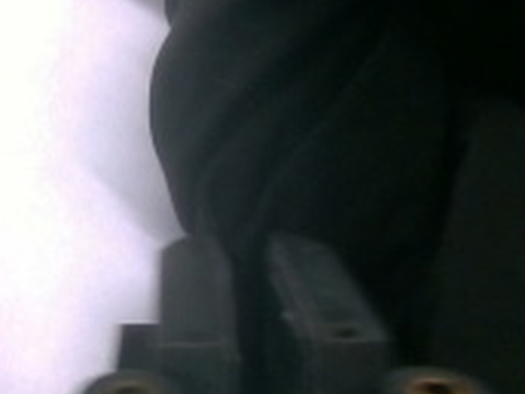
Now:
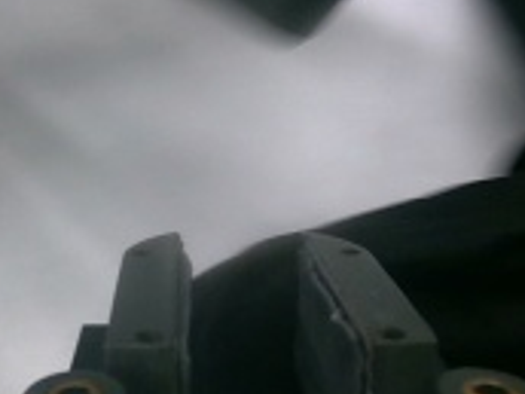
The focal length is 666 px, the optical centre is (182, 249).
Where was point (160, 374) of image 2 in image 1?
on the gripper
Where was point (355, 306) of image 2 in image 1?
on the gripper
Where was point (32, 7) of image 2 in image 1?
out of view
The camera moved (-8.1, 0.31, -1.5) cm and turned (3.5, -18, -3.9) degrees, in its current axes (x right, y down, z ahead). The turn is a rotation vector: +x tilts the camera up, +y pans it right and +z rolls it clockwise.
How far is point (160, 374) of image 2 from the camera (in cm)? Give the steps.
Match in image 1: it moves with the camera, so can't triangulate
Depth by eye ≈ 7.3 cm
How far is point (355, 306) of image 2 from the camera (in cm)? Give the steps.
Match in image 1: it moves with the camera, so can't triangulate
Depth by eye ≈ 8.1 cm
